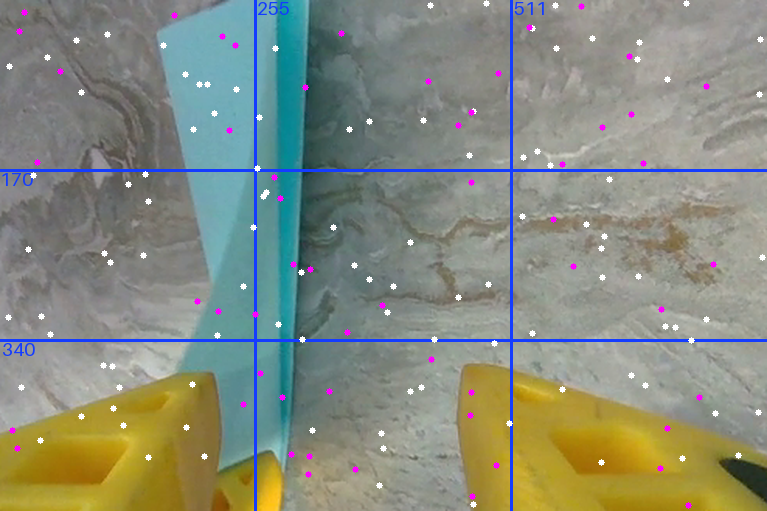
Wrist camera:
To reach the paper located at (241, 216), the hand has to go left.
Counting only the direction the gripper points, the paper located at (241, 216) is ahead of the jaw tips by 10 centimeters.
